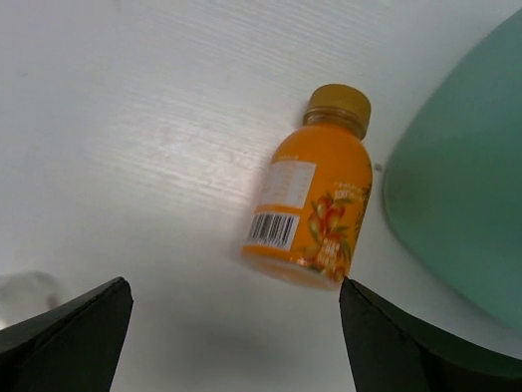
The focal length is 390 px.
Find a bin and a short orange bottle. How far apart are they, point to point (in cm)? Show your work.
Bin: pixel (490, 190), depth ≈ 16.4 cm
Short orange bottle: pixel (314, 204), depth ≈ 20.1 cm
Gap in the image plane ≈ 6.9 cm
Depth gap = 20.1 - 16.4 = 3.7 cm
Distance = √(gap in the image plane² + depth gap²) = √(6.9² + 3.7²) = 7.8 cm
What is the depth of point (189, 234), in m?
0.264
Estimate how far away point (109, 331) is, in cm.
13.0
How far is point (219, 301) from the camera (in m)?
0.270
